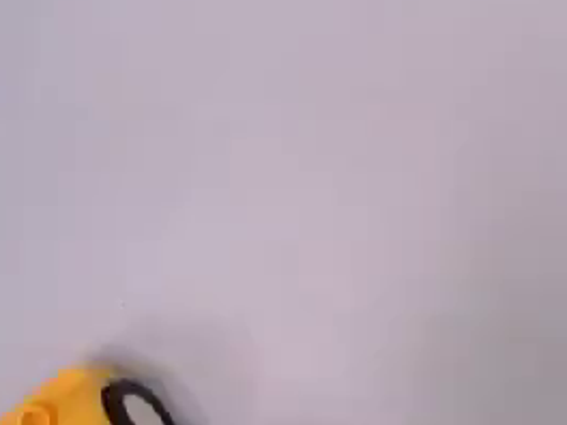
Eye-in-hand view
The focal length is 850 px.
Query: Give me the range from the camera to the spot at pixel 359,288.
Result: 9.3 inches.
Query: Now find how far the spot at pixel 316,243 is from the spot at pixel 359,288.
Result: 0.7 inches.
Query: If I'm looking through this camera, how far away is the spot at pixel 26,7?
Result: 10.6 inches.
Query: what depth is the spot at pixel 18,189 at
Result: 10.4 inches.
